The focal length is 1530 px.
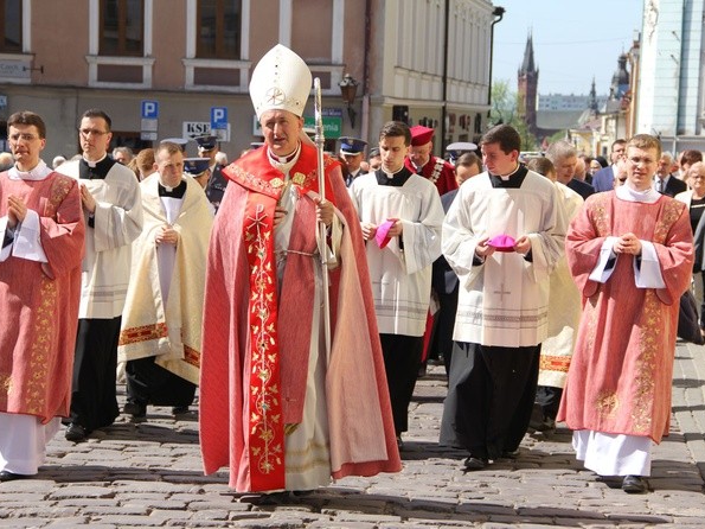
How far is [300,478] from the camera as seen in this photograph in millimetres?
7463

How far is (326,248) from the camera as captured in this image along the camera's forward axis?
298 inches

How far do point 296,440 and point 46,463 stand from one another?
1.91 m

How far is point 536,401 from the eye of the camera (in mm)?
10409

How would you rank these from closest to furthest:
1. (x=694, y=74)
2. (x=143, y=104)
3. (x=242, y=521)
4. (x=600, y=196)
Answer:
(x=242, y=521)
(x=600, y=196)
(x=143, y=104)
(x=694, y=74)

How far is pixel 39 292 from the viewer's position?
27.3 ft

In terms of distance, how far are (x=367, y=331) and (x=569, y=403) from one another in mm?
1485

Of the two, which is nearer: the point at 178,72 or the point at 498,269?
the point at 498,269

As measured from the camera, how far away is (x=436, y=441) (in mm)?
9731

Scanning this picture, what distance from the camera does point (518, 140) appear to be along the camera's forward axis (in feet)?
29.3

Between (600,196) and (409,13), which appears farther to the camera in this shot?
(409,13)

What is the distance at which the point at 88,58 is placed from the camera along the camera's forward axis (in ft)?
102

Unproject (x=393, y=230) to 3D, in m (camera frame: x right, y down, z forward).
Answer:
(0.26, -0.21, 9.44)

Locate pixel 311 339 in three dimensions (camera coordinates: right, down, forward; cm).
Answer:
(-20, 37, 756)

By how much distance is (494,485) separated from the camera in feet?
27.5

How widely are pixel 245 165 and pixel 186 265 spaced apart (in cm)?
313

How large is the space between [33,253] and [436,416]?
3611 mm

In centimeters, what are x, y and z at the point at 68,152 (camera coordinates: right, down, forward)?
(-574, -226, 3091)

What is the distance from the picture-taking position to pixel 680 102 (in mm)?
48461

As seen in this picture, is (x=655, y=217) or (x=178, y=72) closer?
(x=655, y=217)

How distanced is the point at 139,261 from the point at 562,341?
3008mm

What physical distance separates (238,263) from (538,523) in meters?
1.94

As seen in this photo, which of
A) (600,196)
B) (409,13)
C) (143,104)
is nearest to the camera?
(600,196)
